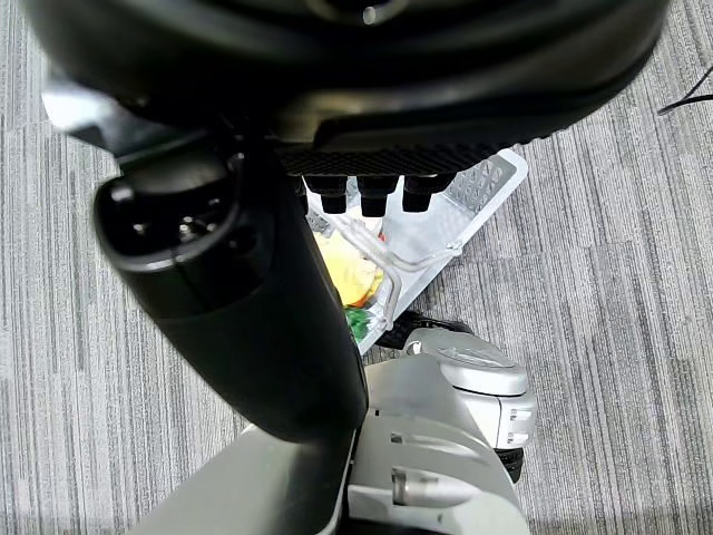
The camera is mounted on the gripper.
Tell me the distance from the camera to the spot at (15, 386).
a) 0.768 meters b) 0.362 meters
a

please estimate depth for the spot at (624, 101)
a) 0.623 meters b) 0.318 meters c) 0.445 meters
a

Between the spot at (658, 313) and the spot at (51, 401), which is nearer the lens?
a) the spot at (51, 401) b) the spot at (658, 313)
b

Please report the distance between the lens and the spot at (192, 379).
a) 0.697 meters b) 1.202 meters
a

Please compute the straight-line distance between the spot at (624, 101) and the spot at (51, 401).
a) 1.324 meters b) 2.320 meters
a

